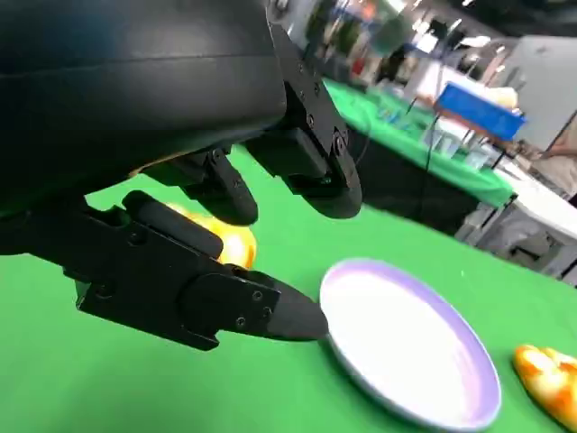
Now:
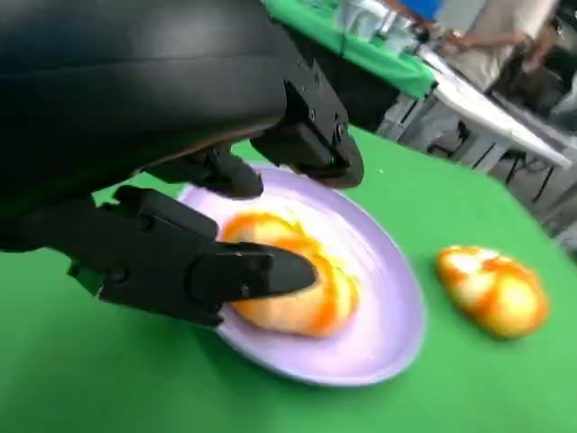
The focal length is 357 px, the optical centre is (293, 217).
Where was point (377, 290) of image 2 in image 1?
[460, 370]
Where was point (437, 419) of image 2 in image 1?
out of view
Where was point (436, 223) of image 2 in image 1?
[515, 324]
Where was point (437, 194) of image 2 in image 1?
[516, 298]
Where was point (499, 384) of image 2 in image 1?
out of view
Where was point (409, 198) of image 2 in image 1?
[489, 300]
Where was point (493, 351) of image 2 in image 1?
out of view
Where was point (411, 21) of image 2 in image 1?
[490, 142]
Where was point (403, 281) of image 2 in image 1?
[483, 366]
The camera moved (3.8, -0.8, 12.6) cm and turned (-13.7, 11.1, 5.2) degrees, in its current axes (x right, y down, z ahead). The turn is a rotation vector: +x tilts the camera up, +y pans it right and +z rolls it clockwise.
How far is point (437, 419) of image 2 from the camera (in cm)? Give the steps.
Match in image 1: out of view, so can't triangulate
Estimated depth ~ 22.8 cm
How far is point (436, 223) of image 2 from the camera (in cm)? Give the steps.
Match in image 1: (515, 324)
Lens distortion: small
With the camera's turn undone = (515, 324) rotated by (13.7, -11.1, -5.2) degrees = (427, 215)
Disparity in x = 427 - 436 = -9 px, too small to triangulate
Estimated depth ~ 46.9 cm
